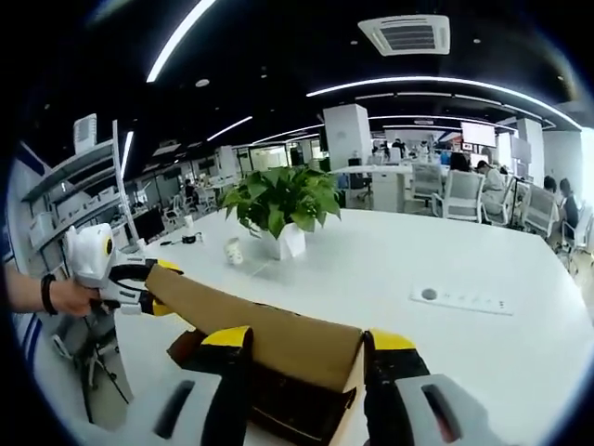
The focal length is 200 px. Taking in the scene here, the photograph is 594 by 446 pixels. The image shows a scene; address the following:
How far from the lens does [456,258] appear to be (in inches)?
19.15

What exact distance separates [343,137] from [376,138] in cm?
160.4

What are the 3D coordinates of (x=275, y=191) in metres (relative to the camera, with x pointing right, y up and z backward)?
(-0.090, 0.134, -0.536)

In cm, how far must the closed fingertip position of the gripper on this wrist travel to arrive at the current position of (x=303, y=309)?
31.7

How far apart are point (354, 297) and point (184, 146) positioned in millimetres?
6474

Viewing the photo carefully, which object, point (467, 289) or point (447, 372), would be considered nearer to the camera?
point (447, 372)

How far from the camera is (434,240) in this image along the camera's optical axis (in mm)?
615

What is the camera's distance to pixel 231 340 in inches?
3.47

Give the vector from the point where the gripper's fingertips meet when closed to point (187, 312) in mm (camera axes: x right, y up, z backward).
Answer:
(-125, -14, -24)

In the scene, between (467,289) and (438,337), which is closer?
(438,337)

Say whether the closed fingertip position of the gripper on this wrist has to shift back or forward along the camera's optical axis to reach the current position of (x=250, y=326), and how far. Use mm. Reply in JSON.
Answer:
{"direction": "back", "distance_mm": 19}

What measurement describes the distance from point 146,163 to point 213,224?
5726 mm

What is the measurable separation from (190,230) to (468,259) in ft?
4.94

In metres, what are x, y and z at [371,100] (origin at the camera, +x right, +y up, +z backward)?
(1.792, 3.852, -4.239)

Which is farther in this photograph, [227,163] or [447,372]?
[227,163]

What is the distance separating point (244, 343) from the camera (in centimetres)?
9.0

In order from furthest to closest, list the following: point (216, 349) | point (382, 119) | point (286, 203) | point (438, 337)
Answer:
point (382, 119)
point (286, 203)
point (438, 337)
point (216, 349)

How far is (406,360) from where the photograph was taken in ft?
0.22

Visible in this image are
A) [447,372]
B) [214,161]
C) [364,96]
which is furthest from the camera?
[214,161]

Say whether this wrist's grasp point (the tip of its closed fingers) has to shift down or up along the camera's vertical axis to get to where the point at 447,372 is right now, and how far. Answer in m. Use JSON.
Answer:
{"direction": "down", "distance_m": 0.166}

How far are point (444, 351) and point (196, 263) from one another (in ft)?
2.80

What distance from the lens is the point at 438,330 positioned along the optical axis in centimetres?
29.2

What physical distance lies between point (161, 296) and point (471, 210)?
94.65 inches

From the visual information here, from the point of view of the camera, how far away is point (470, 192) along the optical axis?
1470 millimetres

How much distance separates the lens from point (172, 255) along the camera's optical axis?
32.98 inches

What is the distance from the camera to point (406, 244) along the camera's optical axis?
622 millimetres

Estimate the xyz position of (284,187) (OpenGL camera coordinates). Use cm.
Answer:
(-6.5, 14.8, -54.2)
